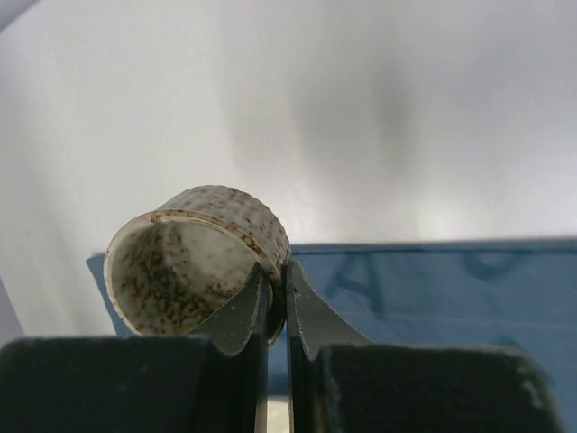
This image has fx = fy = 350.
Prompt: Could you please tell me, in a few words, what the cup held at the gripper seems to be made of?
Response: Glazed ceramic, it seems

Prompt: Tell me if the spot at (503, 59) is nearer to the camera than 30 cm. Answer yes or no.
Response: Yes.

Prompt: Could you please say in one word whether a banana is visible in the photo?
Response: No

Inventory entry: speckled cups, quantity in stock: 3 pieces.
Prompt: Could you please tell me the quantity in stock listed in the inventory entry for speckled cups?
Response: The inventory entry lists 3 pieces in stock.

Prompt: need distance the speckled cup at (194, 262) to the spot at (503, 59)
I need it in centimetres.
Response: 18.6

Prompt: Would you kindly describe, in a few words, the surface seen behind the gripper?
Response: A plain white surface beside a blue area

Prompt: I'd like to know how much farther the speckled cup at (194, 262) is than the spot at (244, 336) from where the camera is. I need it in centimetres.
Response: 8.8

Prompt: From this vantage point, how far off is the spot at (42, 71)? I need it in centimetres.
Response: 37.6

